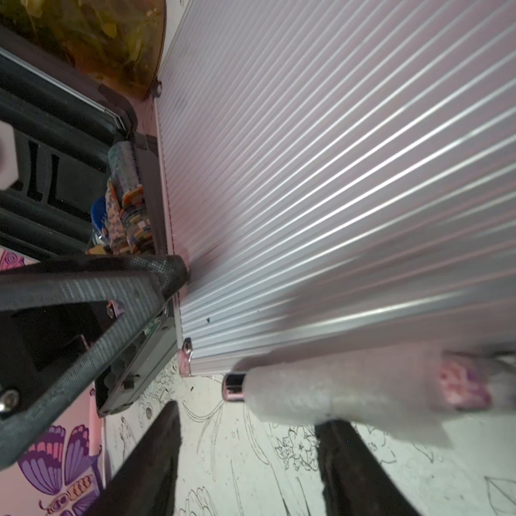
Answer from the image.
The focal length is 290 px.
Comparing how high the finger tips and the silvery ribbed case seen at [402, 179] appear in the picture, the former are lower.
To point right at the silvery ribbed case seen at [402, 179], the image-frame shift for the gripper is up.
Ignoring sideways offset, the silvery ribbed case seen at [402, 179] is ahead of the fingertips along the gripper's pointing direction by 1.1 centimetres.
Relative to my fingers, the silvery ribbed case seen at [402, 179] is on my right.
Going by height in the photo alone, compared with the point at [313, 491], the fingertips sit higher.
